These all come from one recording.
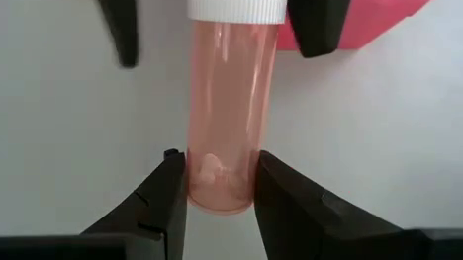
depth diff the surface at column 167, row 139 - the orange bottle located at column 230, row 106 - 119 millimeters
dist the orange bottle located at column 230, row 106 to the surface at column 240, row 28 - 20 millimeters
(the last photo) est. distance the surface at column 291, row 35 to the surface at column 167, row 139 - 126 millimeters
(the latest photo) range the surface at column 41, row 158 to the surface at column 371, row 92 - 253 millimeters
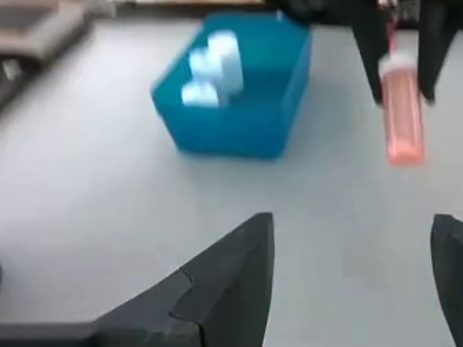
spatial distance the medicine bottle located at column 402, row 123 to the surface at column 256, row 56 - 324 millimeters
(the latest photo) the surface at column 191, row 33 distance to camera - 637 millimeters
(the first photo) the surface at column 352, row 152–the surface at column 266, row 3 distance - 196 millimeters
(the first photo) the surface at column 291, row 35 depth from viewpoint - 251 millimeters
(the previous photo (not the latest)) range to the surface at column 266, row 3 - 76 millimeters
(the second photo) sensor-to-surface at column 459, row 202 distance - 351 millimeters
